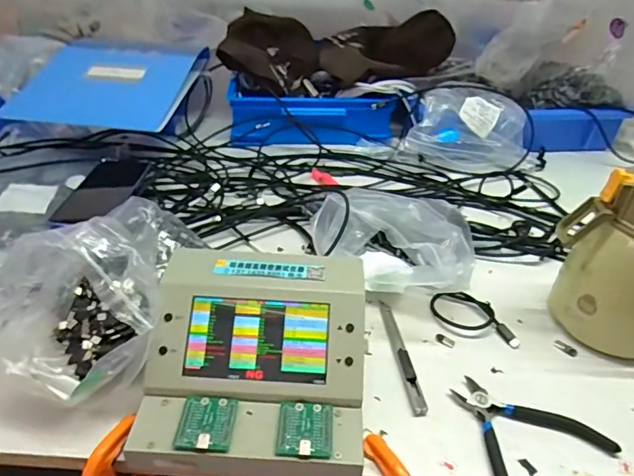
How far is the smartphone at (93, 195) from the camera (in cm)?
61.3
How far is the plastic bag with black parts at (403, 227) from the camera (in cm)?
50.7
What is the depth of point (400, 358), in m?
0.43
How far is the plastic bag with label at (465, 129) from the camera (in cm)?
73.6
